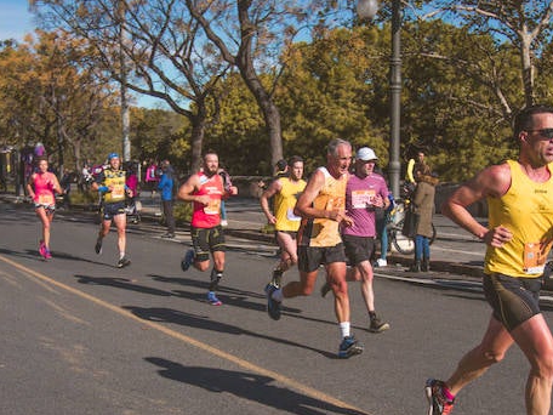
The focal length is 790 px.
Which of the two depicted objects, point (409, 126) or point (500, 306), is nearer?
point (500, 306)

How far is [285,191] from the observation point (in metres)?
9.26

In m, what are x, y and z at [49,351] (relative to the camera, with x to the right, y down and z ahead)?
(-2.01, 1.27, 6.97)

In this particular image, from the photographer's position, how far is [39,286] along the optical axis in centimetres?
1078

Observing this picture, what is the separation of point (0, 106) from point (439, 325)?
129ft

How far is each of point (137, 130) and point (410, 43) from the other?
50218 millimetres

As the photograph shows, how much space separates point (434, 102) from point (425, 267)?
8.42 m

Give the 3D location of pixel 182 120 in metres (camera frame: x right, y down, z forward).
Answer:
(-9.14, -8.41, 77.26)

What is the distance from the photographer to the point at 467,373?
15.1 feet

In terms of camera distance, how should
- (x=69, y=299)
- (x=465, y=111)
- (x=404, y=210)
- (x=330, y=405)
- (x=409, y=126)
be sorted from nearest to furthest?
(x=330, y=405) < (x=69, y=299) < (x=404, y=210) < (x=465, y=111) < (x=409, y=126)

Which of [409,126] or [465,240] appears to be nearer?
[465,240]

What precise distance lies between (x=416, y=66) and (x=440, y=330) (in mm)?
19377

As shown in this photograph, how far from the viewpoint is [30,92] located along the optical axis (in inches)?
1462

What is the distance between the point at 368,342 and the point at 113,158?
7.86 metres

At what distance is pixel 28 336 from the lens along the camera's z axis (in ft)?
24.8

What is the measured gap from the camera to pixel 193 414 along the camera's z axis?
5.18m

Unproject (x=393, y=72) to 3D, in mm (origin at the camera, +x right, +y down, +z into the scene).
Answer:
(2212, -2553, 15094)

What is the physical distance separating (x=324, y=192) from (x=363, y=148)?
1.04 metres

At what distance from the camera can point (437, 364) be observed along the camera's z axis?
659 centimetres

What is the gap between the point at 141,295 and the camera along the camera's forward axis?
400 inches

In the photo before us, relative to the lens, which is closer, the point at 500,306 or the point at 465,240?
the point at 500,306

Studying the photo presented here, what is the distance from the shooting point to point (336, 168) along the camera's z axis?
7067 millimetres

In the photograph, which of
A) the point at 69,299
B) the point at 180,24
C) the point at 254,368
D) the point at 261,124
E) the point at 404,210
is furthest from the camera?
the point at 261,124
